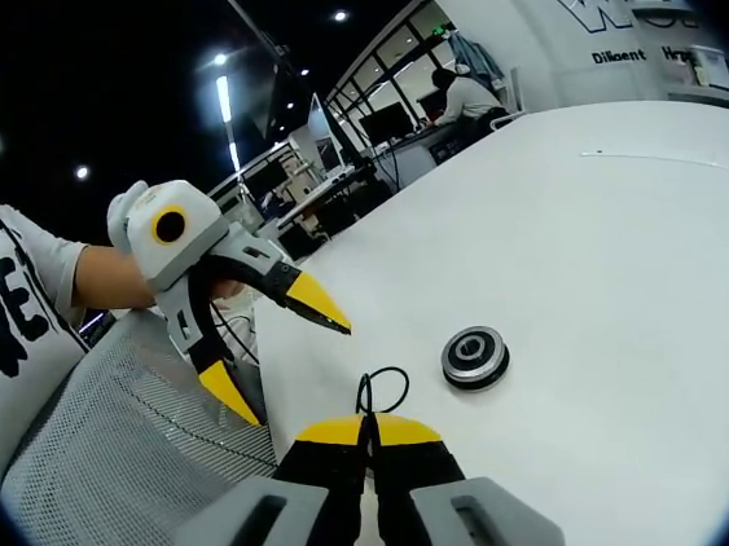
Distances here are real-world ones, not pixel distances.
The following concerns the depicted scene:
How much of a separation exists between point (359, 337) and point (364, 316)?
33 millimetres

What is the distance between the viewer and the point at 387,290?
0.316m

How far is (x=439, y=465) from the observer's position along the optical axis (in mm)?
62

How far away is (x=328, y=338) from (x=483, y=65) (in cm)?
242.4

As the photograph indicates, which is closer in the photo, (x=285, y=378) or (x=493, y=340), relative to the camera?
(x=493, y=340)

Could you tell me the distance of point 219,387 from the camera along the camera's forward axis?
0.138 meters

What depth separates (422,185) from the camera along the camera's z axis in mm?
644

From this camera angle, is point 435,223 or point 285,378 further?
point 435,223

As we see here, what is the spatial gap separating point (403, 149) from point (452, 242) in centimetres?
199.3

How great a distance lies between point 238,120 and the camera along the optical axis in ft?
10.731

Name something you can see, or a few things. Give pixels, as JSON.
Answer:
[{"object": "thin black rubber ring", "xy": [383, 387]}]

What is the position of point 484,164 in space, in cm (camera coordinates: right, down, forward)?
(26.1, -23.7, 52.4)

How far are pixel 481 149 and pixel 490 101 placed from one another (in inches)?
56.08

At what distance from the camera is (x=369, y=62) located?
10.767 feet

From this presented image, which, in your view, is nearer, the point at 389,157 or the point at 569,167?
the point at 569,167

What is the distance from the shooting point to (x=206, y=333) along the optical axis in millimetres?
160

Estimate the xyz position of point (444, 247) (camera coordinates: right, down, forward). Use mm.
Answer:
(99, -32, 327)

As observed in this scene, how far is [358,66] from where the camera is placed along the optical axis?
3.467 metres
